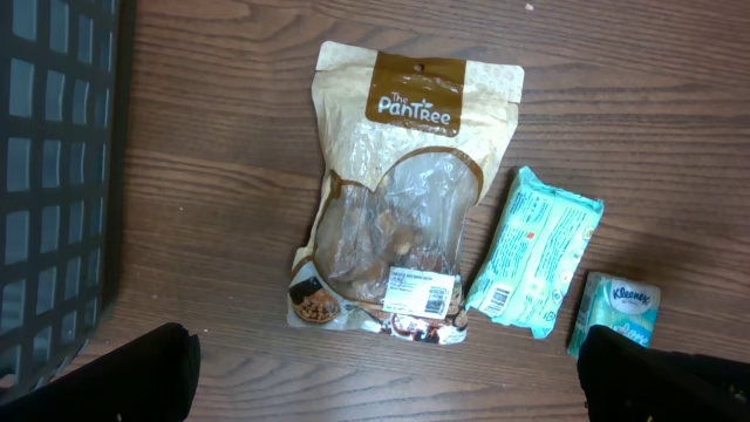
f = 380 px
Operator: From this photo, how wide is the teal packet at (x=551, y=217) (inches)? No need to be exact.
Robot: 3
Operator: Give me the longest visible dimension of the teal packet at (x=551, y=217). Measure in inches. No need to be exact.
Robot: 5
Operator: how far away is the teal packet at (x=551, y=217) from the camera in this shot
Measure in inches. No need to be exact.
Robot: 12
